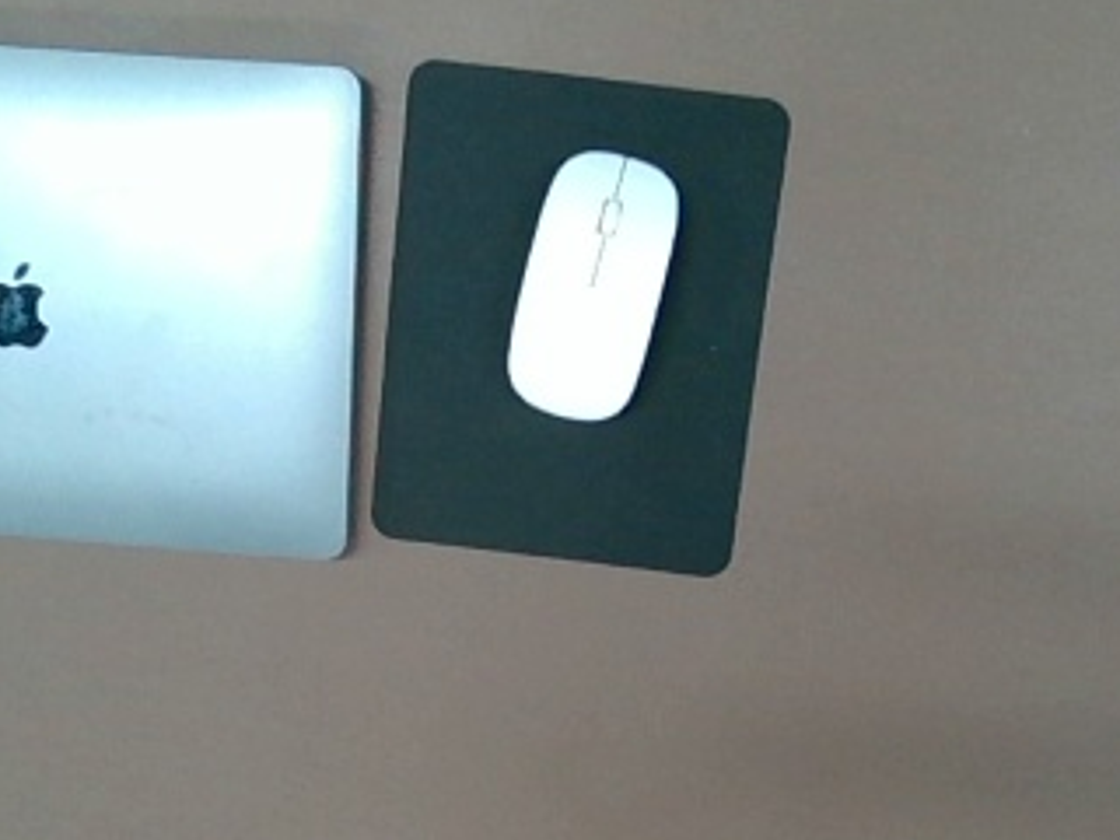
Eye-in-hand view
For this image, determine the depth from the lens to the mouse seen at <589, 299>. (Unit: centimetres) 57.4 centimetres.
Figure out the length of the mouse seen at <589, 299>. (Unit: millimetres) 113 millimetres.
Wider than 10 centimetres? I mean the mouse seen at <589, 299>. No.
